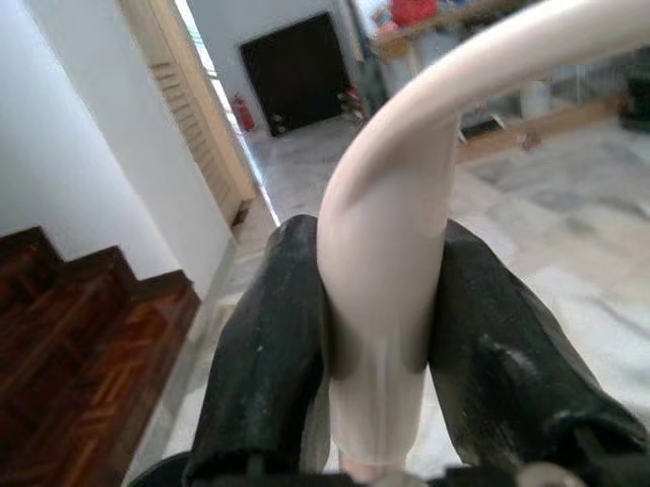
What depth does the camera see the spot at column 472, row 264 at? Approximately 6.9 centimetres.
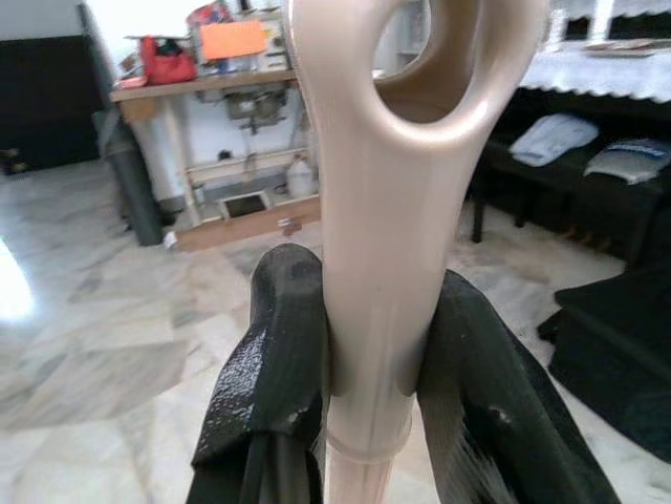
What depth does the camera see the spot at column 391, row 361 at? Approximately 7.8 centimetres.
